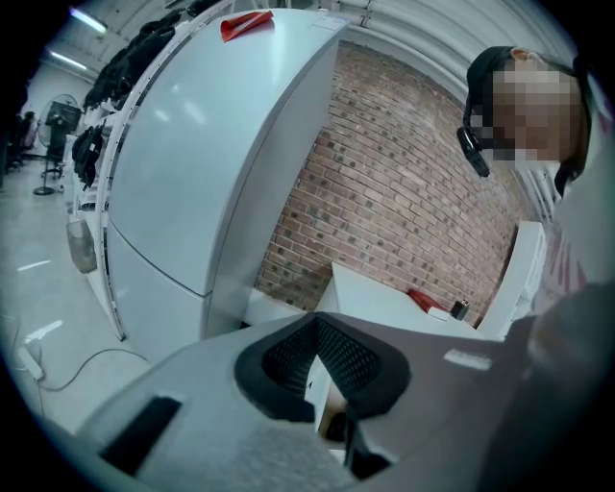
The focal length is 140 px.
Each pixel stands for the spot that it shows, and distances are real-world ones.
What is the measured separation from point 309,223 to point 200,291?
65.9 centimetres

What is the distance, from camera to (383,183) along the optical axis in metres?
0.79

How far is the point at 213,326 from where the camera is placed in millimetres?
364

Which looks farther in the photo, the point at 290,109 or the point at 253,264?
the point at 253,264

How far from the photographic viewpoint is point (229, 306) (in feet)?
1.55

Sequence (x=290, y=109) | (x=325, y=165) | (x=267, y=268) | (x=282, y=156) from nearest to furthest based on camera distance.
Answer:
(x=290, y=109) < (x=282, y=156) < (x=325, y=165) < (x=267, y=268)

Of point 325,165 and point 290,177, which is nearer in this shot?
point 290,177

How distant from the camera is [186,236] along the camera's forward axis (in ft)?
0.77

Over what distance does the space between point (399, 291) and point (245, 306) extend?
99.9 cm

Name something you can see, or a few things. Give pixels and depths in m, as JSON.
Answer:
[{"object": "brick wall", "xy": [384, 193], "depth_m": 0.794}, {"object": "red book", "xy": [425, 301], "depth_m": 0.673}]

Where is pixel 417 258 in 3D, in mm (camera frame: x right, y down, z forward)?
(692, 116, 836)

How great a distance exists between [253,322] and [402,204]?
1271 mm

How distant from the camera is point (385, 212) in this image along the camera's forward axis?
0.81 metres

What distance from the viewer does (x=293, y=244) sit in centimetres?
86.1

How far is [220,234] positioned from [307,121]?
0.47 metres

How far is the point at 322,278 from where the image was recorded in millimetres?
882

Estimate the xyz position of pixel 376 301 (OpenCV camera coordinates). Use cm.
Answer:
(26.6, 25.7, 55.7)

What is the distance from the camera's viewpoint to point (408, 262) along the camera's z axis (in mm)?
843
